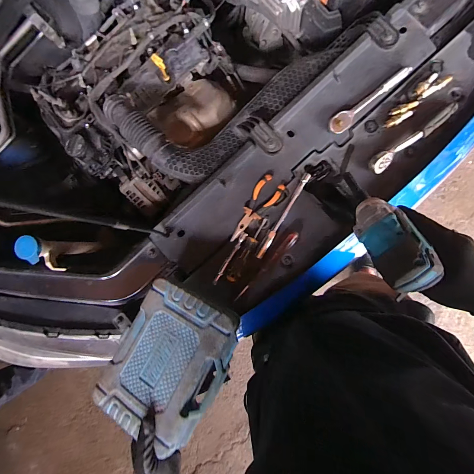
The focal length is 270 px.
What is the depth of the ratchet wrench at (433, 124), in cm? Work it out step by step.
Edges: (372, 170), (457, 102)
Actual size across the line of sight ≈ 21.7 cm
Size in the image = √((457 − 372)² + (170 − 102)²) = 109 px
Depth = focal length × actual size / size in the image = 270 × 21.7 / 109 = 53.8 cm
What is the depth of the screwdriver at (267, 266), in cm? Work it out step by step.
Edges: (297, 233), (235, 300)
Actual size across the line of sight ≈ 19.0 cm
Size in the image = √((297 − 235)² + (300 − 233)²) = 91 px
Depth = focal length × actual size / size in the image = 270 × 19.0 / 91 = 56.4 cm
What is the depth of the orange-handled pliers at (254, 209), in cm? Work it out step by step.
Edges: (272, 175), (230, 239)
Actual size across the line of sight ≈ 16.1 cm
Size in the image = √((272 − 230)² + (239 − 175)²) = 77 px
Depth = focal length × actual size / size in the image = 270 × 16.1 / 77 = 56.5 cm
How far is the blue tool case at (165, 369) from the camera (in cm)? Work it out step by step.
Edges: (202, 300), (130, 436)
Actual size across the line of sight ≈ 25.9 cm
Size in the image = √((202 − 130)² + (436 − 300)²) = 154 px
Depth = focal length × actual size / size in the image = 270 × 25.9 / 154 = 45.4 cm
